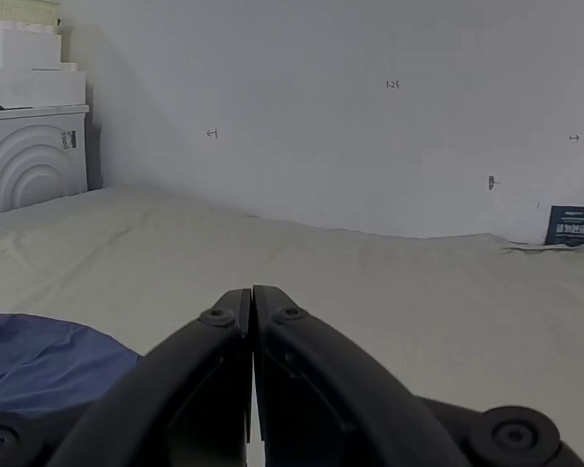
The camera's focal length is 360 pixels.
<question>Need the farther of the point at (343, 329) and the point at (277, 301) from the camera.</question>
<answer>The point at (343, 329) is further away.</answer>
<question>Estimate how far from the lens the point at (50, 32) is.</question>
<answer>Looks like 107.0 centimeters.</answer>
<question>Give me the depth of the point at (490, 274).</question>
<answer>82.6 centimeters from the camera.</answer>
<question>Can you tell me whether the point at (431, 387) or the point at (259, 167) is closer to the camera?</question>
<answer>The closer one is the point at (431, 387).</answer>
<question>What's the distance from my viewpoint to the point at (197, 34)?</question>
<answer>Somewhere near 116.9 centimeters.</answer>
